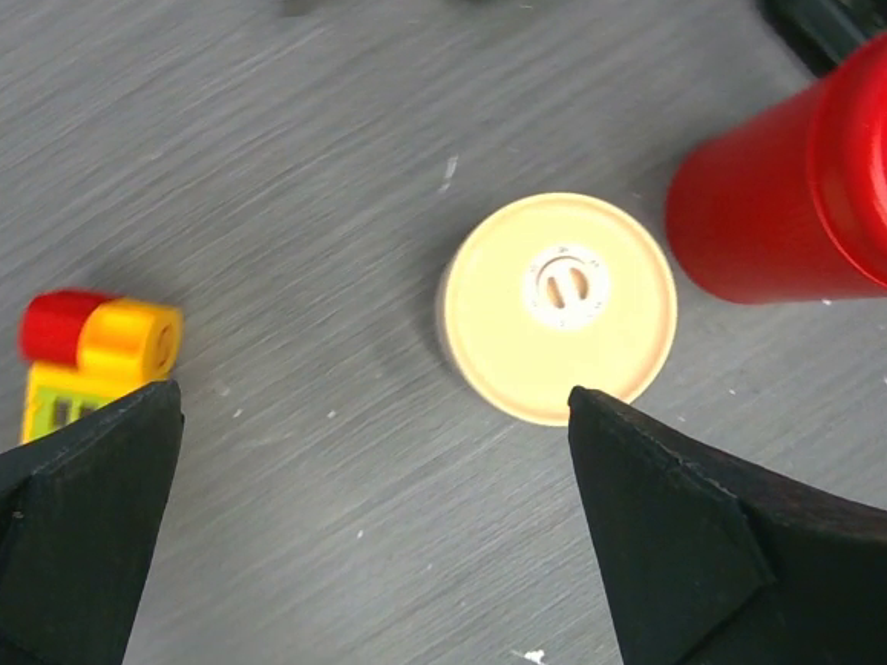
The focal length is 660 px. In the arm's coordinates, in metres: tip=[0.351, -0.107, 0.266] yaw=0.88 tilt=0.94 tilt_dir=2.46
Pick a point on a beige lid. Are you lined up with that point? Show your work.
Beige lid: pixel (558, 299)
Spot straight below the gripper: (382, 374)
Gap right in the picture ≈ 0.087 m
Gap up in the picture ≈ 0.039 m
Picture right, in the arm's axes = (cos(yaw), sin(yaw)) = (cos(0.88), sin(0.88)) = (0.637, 0.771)
Picture up, in the arm's axes = (-sin(yaw), cos(yaw)) = (-0.771, 0.637)
Move = gap right * picture right + gap up * picture up = 0.087 * (0.637, 0.771) + 0.039 * (-0.771, 0.637) = (0.025, 0.092) m
Goal = tip + move = (0.351, -0.107) + (0.025, 0.092) = (0.376, -0.015) m
Length of the move = sqrt(0.025^2 + 0.092^2) = 0.095 m
Lined up (within 0.02 m)? 0.095 >= 0.02, so no
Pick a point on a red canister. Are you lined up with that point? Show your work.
Red canister: pixel (811, 212)
Spot straight below the gripper: (382, 374)
Gap right in the picture ≈ 0.174 m
Gap up in the picture ≈ 0.067 m
Picture right, in the arm's axes = (cos(yaw), sin(yaw)) = (cos(0.88), sin(0.88)) = (0.637, 0.771)
Picture up, in the arm's axes = (-sin(yaw), cos(yaw)) = (-0.771, 0.637)
Move = gap right * picture right + gap up * picture up = 0.174 * (0.637, 0.771) + 0.067 * (-0.771, 0.637) = (0.059, 0.177) m
Goal = tip + move = (0.351, -0.107) + (0.059, 0.177) = (0.410, 0.070) m
Length of the move = sqrt(0.059^2 + 0.177^2) = 0.187 m
Lined up (within 0.02 m)? 0.187 >= 0.02, so no
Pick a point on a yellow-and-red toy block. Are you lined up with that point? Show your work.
Yellow-and-red toy block: pixel (98, 337)
Spot straight below the gripper: (382, 374)
Gap right in the picture ≈ -0.145 m
Gap up in the picture ≈ 0.020 m
Picture right, in the arm's axes = (cos(yaw), sin(yaw)) = (cos(0.88), sin(0.88)) = (0.637, 0.771)
Picture up, in the arm's axes = (-sin(yaw), cos(yaw)) = (-0.771, 0.637)
Move = gap right * picture right + gap up * picture up = -0.145 * (0.637, 0.771) + 0.020 * (-0.771, 0.637) = (-0.108, -0.099) m
Goal = tip + move = (0.351, -0.107) + (-0.108, -0.099) = (0.243, -0.206) m
Length of the move = sqrt((-0.108)^2 + (-0.099)^2) = 0.147 m
Lined up (within 0.02 m)? 0.147 >= 0.02, so no
